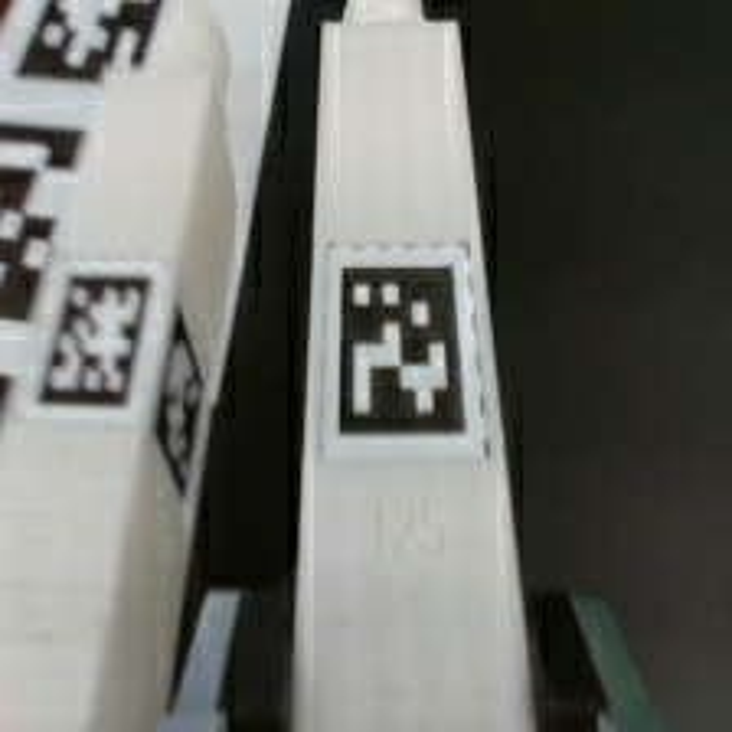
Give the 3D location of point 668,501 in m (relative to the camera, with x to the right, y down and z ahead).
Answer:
(0.076, 0.020, 0.133)

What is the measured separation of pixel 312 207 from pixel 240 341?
3.6 centimetres

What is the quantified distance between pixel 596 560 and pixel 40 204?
0.18 m

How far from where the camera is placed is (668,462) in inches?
5.37

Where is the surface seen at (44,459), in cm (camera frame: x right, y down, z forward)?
(-6.6, 1.1, 10.4)

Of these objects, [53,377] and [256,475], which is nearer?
[53,377]

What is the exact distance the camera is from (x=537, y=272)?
15.8cm

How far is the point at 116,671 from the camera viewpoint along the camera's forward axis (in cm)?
9.4

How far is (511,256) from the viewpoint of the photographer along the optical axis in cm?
16.1

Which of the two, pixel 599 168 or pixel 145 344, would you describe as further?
pixel 599 168

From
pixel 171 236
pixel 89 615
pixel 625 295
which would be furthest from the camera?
pixel 625 295

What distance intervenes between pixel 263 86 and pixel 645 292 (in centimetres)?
13.4

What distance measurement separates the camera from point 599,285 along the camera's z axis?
156 millimetres

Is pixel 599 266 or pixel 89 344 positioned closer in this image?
pixel 89 344

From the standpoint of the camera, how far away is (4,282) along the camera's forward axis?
0.518 ft

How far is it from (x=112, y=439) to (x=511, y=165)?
130 millimetres

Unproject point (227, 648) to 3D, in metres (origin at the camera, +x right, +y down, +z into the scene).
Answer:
(-0.022, 0.024, 0.077)

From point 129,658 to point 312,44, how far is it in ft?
0.47

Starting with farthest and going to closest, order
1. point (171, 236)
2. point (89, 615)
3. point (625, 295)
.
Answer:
point (625, 295), point (171, 236), point (89, 615)

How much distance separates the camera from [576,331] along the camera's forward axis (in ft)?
0.49

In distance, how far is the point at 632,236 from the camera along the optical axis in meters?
0.16

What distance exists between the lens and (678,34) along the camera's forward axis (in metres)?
0.20

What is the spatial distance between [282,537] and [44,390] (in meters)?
0.06
